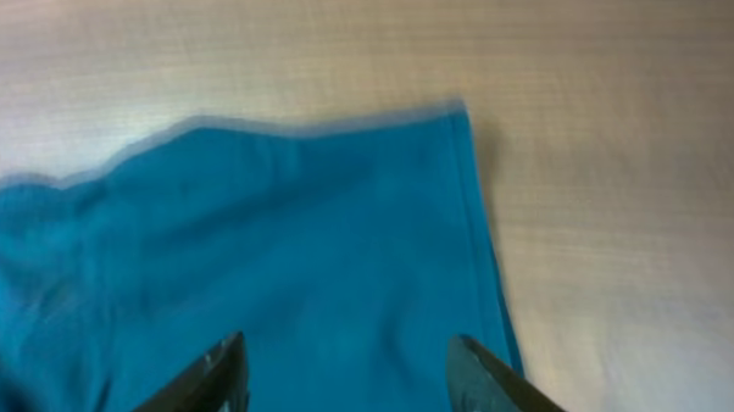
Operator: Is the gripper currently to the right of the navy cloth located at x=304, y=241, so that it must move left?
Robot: Yes
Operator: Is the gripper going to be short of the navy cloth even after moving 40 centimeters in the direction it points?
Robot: No
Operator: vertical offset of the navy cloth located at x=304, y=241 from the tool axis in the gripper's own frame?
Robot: 5.7 centimeters down
